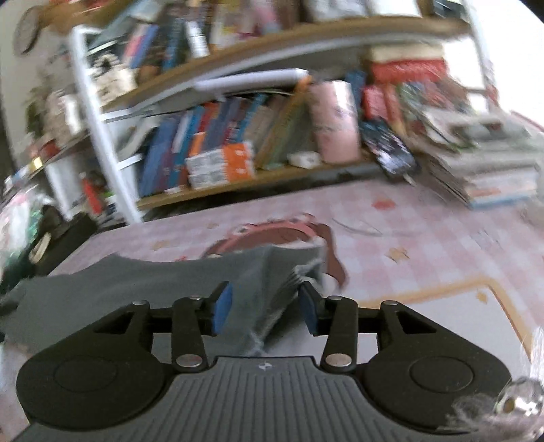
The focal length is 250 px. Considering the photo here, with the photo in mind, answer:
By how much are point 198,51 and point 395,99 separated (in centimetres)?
47.9

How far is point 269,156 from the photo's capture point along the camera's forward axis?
568 millimetres

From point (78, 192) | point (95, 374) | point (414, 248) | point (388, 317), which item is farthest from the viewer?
point (78, 192)

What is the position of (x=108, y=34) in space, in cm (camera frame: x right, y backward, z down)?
(-40.1, -42.0, -49.8)

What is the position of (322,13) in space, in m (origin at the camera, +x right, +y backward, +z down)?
(0.110, -0.337, -0.395)

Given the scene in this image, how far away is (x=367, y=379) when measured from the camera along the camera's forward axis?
0.05 metres

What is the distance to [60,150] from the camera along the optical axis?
0.64 m

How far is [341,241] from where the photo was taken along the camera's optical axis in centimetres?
31.1

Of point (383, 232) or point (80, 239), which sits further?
point (80, 239)

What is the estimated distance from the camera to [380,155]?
1.444 feet

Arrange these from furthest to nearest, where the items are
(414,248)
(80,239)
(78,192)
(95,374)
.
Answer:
(78,192) → (80,239) → (414,248) → (95,374)

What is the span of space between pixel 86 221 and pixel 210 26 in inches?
26.71

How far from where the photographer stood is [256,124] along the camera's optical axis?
1.800 ft

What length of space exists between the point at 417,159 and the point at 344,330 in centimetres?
48.4

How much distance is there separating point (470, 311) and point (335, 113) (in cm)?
40.4

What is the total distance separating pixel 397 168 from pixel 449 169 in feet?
0.47

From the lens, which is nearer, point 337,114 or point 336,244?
point 336,244

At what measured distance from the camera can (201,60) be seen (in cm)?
43.1

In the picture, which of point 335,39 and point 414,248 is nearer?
point 414,248

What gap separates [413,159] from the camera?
413mm

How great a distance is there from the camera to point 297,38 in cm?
41.0

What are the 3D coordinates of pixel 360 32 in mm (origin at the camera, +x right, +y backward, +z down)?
(205, -389, -407)

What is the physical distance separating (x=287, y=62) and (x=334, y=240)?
47.3 cm
